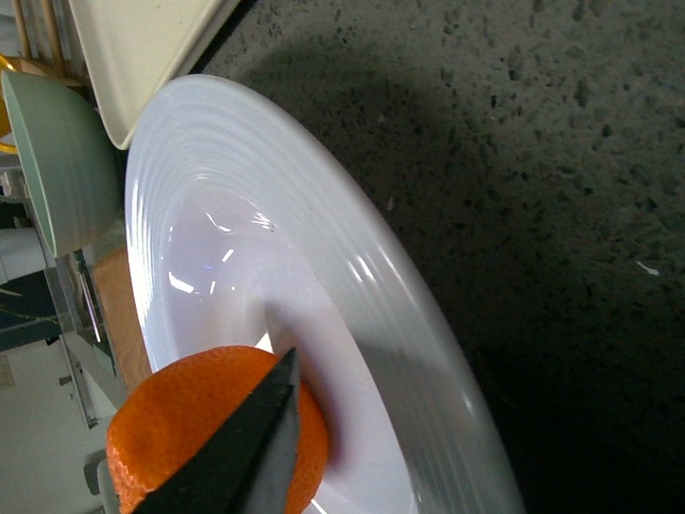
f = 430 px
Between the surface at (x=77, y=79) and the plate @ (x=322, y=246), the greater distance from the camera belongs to the surface at (x=77, y=79).
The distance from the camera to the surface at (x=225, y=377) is 139 mm.
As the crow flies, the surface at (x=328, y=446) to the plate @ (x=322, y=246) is 97 mm.
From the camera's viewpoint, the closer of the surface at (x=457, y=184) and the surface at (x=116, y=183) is the surface at (x=457, y=184).
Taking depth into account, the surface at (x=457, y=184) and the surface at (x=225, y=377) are 96 mm apart.
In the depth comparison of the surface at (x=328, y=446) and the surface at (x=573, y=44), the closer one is the surface at (x=573, y=44).
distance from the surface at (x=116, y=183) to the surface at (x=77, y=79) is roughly 140 mm
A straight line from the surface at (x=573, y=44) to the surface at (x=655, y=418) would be 63 mm long.
